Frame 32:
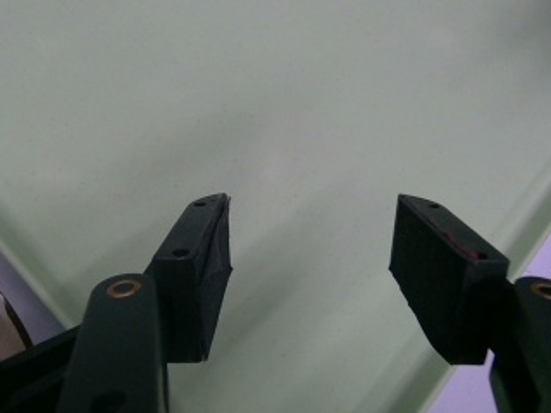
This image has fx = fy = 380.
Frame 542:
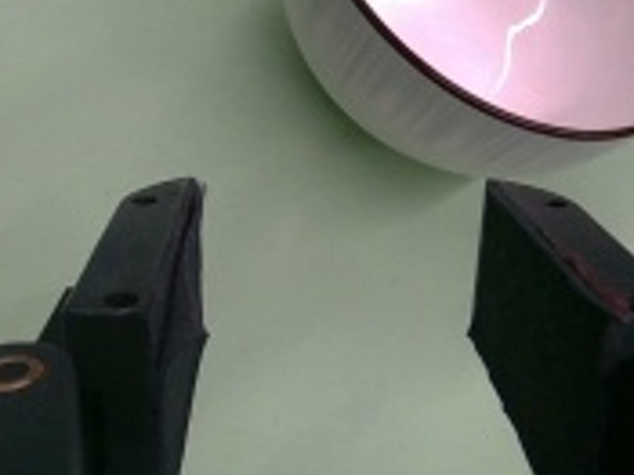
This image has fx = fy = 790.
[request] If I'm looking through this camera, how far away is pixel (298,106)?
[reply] 22.9 centimeters
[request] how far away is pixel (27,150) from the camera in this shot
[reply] 19.5 centimeters
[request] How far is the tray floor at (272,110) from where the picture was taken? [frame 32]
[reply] 17.6 centimeters
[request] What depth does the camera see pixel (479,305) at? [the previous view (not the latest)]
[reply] 7.3 centimeters
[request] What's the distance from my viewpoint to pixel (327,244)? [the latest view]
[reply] 21.9 centimeters
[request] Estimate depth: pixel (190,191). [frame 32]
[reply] 15.6 centimeters
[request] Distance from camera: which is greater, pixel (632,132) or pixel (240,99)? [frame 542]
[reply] pixel (240,99)
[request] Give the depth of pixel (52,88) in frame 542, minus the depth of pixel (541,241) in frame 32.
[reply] 2.8 centimeters
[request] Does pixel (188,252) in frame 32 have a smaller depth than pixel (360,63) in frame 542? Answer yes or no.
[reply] yes
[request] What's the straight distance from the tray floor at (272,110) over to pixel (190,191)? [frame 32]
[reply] 5.5 centimeters
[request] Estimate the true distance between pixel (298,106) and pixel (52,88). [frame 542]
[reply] 7.0 centimeters
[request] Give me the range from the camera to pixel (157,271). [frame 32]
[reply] 7.5 centimeters
